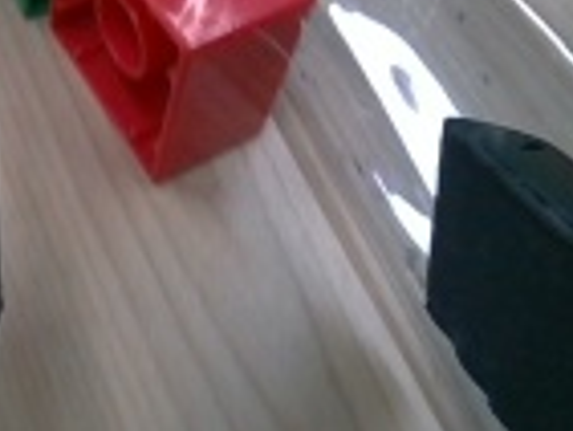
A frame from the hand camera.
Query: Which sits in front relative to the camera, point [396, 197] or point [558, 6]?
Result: Point [396, 197]
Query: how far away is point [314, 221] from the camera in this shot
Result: Approx. 12.7 centimetres
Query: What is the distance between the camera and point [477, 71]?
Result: Approx. 14.6 centimetres
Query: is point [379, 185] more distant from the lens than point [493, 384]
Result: Yes
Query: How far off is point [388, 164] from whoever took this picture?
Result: Approx. 13.4 centimetres
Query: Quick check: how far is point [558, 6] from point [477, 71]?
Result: Approx. 2.3 centimetres
